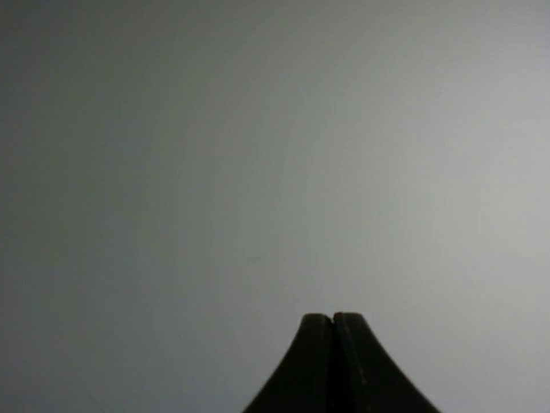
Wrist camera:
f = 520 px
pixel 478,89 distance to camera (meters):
0.758
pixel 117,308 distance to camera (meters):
0.804
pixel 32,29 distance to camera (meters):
0.856
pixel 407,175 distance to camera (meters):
0.753
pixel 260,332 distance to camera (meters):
0.761
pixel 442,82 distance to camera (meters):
0.765
